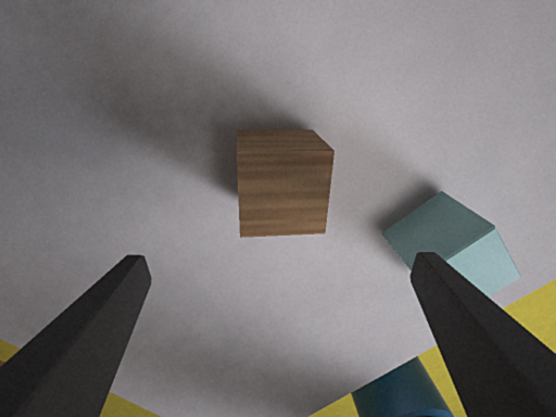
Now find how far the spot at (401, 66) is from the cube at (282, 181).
About 0.089 m apart.
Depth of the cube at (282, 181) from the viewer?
Close to 0.128 m.
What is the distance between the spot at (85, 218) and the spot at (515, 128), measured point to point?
approx 0.255 m
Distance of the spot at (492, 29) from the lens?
I'd say 0.149 m.
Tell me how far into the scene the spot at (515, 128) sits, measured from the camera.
Approximately 0.175 m.
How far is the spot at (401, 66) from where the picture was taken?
I'd estimate 0.152 m.
